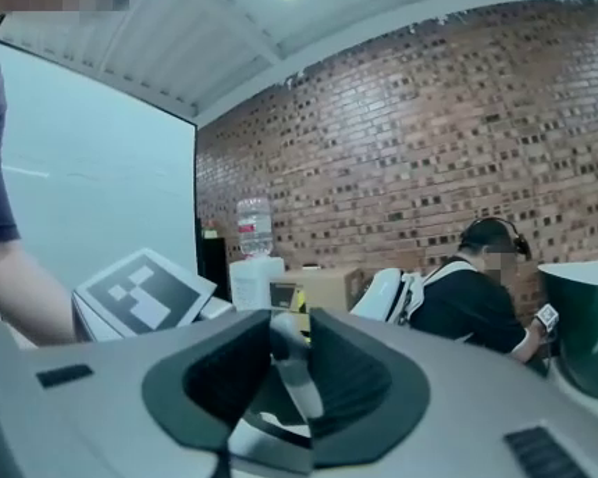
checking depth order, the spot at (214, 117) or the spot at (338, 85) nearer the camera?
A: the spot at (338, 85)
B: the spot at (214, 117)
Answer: A
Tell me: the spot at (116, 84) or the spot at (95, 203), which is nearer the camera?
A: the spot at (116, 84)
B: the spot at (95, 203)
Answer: B
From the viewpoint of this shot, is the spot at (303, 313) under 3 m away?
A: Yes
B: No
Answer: A
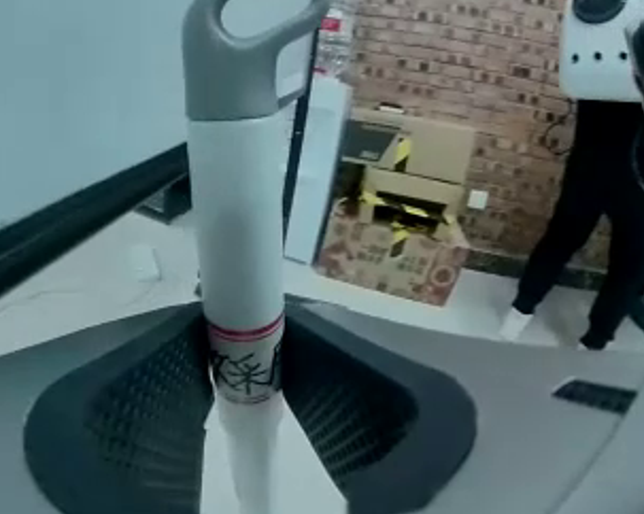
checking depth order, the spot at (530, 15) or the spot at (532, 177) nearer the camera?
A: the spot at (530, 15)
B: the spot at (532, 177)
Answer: A
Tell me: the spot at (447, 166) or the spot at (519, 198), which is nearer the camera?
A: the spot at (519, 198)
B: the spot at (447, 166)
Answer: B
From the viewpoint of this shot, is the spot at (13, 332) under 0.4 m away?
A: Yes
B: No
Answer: B
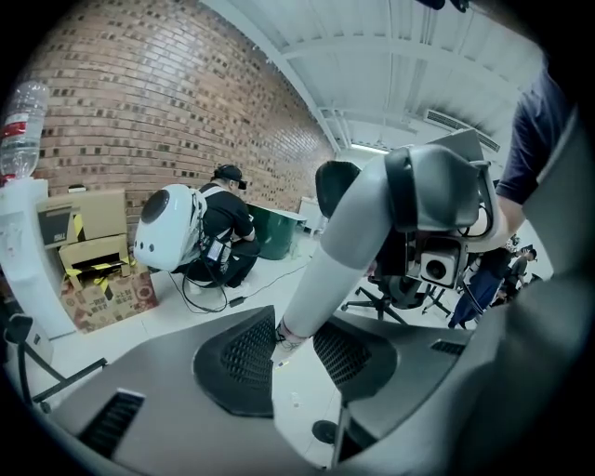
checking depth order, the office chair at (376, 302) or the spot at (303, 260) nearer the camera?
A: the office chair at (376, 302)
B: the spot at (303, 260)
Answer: A
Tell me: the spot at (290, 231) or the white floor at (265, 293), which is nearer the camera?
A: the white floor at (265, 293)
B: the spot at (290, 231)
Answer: A
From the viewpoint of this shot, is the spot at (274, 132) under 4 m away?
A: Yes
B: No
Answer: A
